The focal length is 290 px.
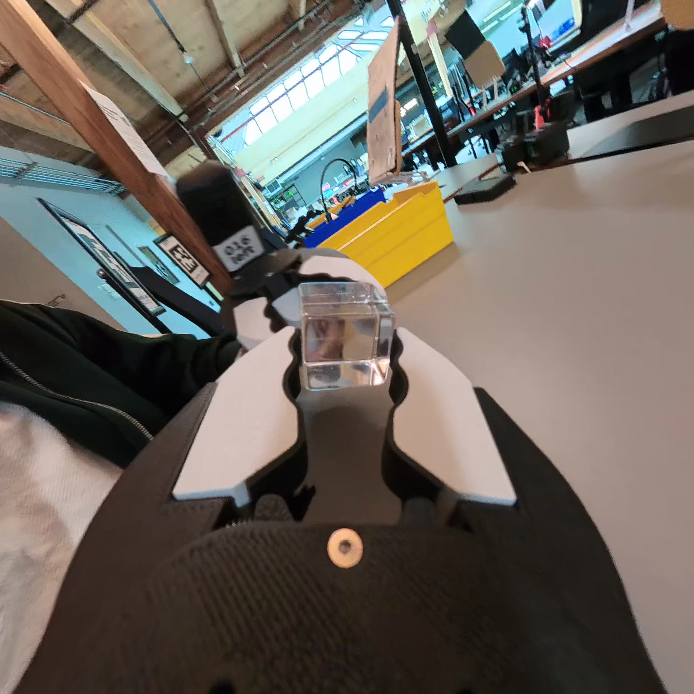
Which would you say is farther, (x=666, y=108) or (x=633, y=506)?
(x=666, y=108)

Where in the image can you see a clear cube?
(345, 339)

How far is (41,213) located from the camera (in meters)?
3.31

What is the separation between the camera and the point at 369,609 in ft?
0.14

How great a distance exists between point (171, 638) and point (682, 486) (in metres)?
0.20

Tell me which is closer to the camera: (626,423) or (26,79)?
(626,423)

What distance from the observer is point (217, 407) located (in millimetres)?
83

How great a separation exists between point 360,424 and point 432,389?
196mm

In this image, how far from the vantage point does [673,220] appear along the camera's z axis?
0.26m

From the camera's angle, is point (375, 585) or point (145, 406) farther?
point (145, 406)

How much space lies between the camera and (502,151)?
610 millimetres

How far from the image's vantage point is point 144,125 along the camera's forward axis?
458.9 centimetres

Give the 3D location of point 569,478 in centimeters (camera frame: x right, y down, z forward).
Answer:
(11.7, 6.9, 15.4)

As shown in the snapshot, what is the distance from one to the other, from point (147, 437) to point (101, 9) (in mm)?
4806

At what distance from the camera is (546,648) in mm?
41

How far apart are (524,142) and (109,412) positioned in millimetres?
806

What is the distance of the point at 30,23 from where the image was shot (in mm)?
1288

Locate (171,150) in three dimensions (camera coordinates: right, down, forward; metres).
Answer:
(-3.001, -3.366, 4.979)
